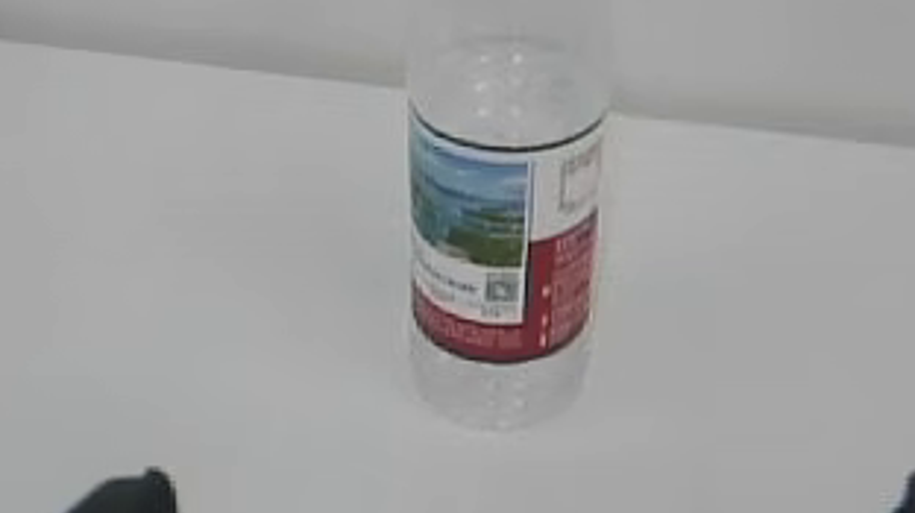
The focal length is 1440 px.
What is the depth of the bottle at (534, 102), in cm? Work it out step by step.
Physical span ≈ 5.8 cm
Edges: (412, 102), (605, 102)
Span in the image = 605 - 412 = 193 px
Distance from the camera = focal length × physical span / span in the image = 1440 × 5.8 / 193 = 43.3 cm
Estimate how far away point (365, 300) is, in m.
0.55
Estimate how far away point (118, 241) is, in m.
0.57
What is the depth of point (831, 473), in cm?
49.6
